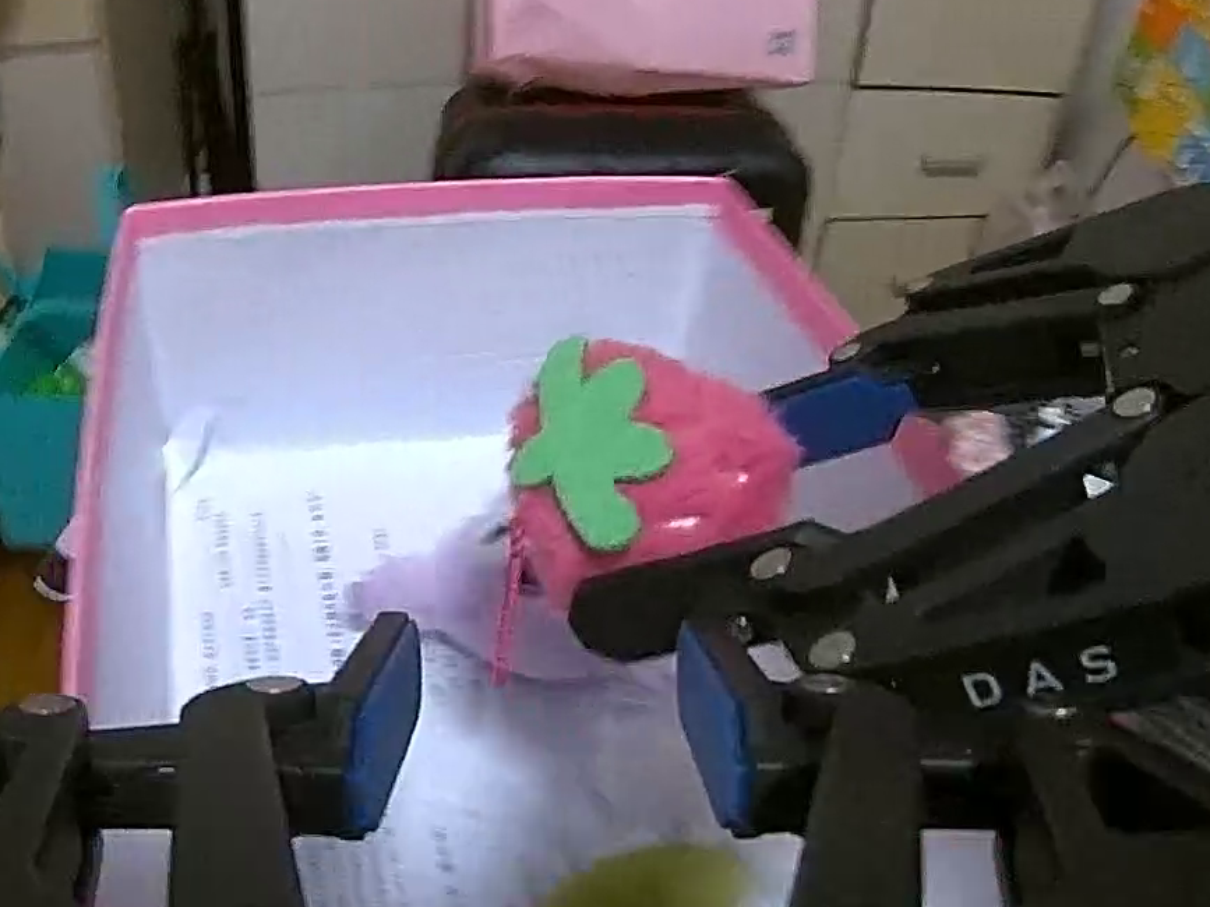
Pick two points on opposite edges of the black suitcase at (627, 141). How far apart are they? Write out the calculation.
Physical size ≈ 36.1 cm
Opposite edges: (446, 107), (809, 176)
Size in the image = √((809 − 446)² + (176 − 107)²) = 369 px
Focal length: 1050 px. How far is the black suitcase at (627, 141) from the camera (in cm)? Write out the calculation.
Distance from the camera = focal length × physical size ÷ size in the image = 1050 × 36.1 ÷ 369 = 102.7 cm
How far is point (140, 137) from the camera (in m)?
1.180
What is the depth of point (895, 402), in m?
0.203
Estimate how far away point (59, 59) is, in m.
1.062
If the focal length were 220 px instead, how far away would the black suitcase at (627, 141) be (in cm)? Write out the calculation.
Distance from the camera = focal length × physical size ÷ size in the image = 220 × 36.1 ÷ 369 = 21.5 cm
